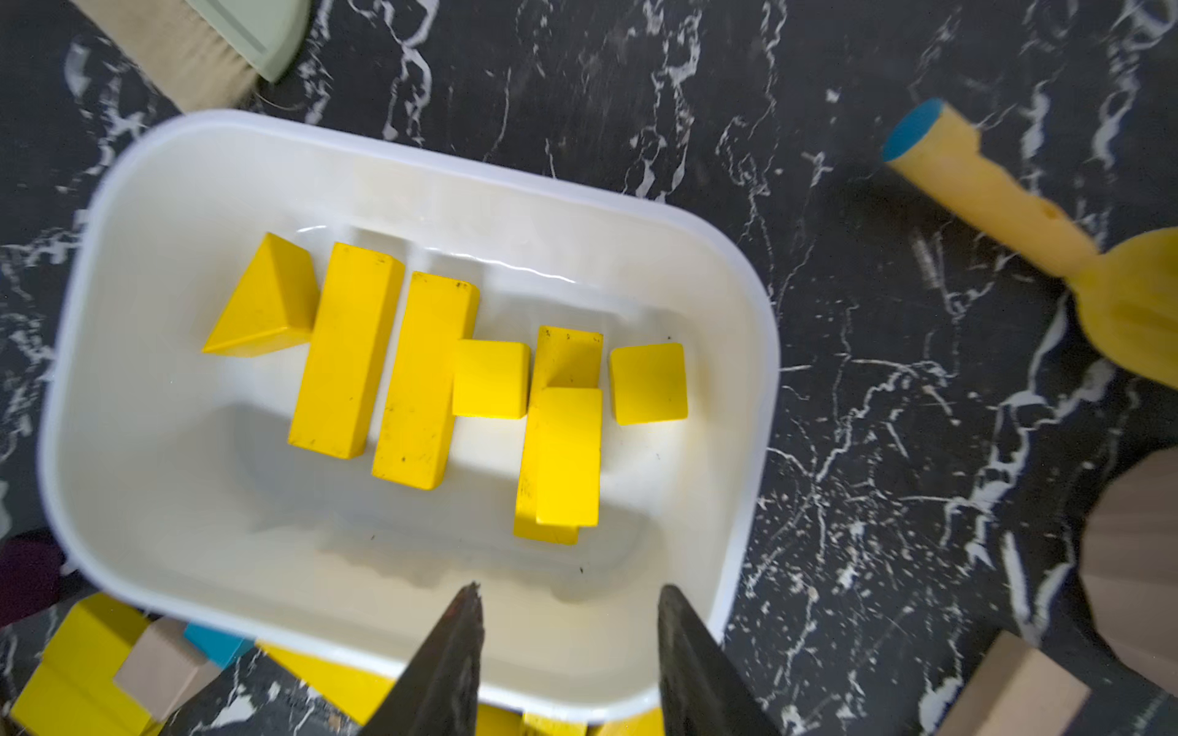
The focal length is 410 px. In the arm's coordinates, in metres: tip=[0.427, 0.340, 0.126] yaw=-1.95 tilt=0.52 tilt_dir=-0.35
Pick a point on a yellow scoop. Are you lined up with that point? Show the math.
Yellow scoop: pixel (993, 197)
Going straight down, the gripper lands at: (577, 524)
Offset right in the image ~ 0.179 m
Offset up in the image ~ 0.126 m
Image right, in the arm's axes = (cos(yaw), sin(yaw)) = (cos(-1.95), sin(-1.95)) = (-0.370, -0.929)
Image up, in the arm's axes = (-sin(yaw), cos(yaw)) = (0.929, -0.370)
Move = offset right * image right + offset up * image up = 0.179 * (-0.370, -0.929) + 0.126 * (0.929, -0.370) = (0.051, -0.213) m
New position = tip + move = (0.427, 0.340) + (0.051, -0.213) = (0.478, 0.127) m
Length of the move = sqrt(0.051**2 + (-0.213)**2) = 0.219 m
Lined up (within 0.02 m)? 0.219 >= 0.02, so no
